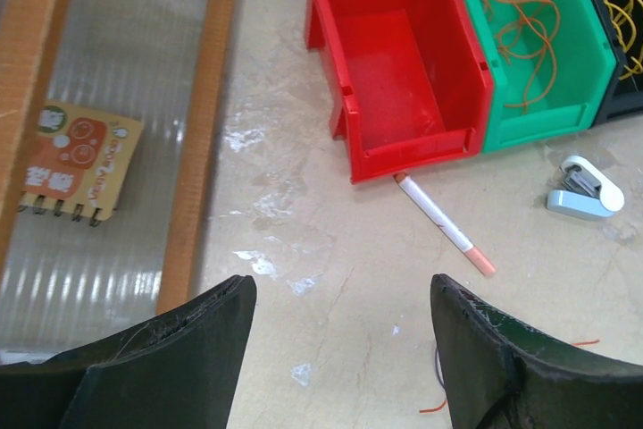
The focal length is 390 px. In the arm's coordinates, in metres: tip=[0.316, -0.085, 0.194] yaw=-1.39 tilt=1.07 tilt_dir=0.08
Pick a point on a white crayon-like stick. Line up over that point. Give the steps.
White crayon-like stick: pixel (414, 191)
Spot straight below the gripper: (309, 296)
Gap right in the picture: about 0.090 m
Gap up in the picture: about 0.091 m
Picture right, in the arm's axes = (cos(yaw), sin(yaw)) = (cos(-1.39), sin(-1.39)) = (0.180, -0.984)
Picture up, in the arm's axes = (-sin(yaw), cos(yaw)) = (0.984, 0.180)
Move = gap right * picture right + gap up * picture up = 0.090 * (0.180, -0.984) + 0.091 * (0.984, 0.180) = (0.106, -0.072) m
New position = tip + move = (0.316, -0.085) + (0.106, -0.072) = (0.422, -0.157) m
Length of the move = sqrt(0.106^2 + (-0.072)^2) = 0.128 m
Already lined up (within 0.02 m)? 0.128 >= 0.02, so no
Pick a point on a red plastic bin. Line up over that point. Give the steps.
Red plastic bin: pixel (404, 60)
Spot straight below the gripper: (309, 296)
Gap right in the picture: about 0.083 m
Gap up in the picture: about 0.227 m
Picture right, in the arm's axes = (cos(yaw), sin(yaw)) = (cos(-1.39), sin(-1.39)) = (0.180, -0.984)
Picture up, in the arm's axes = (-sin(yaw), cos(yaw)) = (0.984, 0.180)
Move = gap right * picture right + gap up * picture up = 0.083 * (0.180, -0.984) + 0.227 * (0.984, 0.180) = (0.238, -0.041) m
New position = tip + move = (0.316, -0.085) + (0.238, -0.041) = (0.554, -0.126) m
Length of the move = sqrt(0.238^2 + (-0.041)^2) = 0.242 m
Already lined up (within 0.02 m)? 0.242 >= 0.02, so no
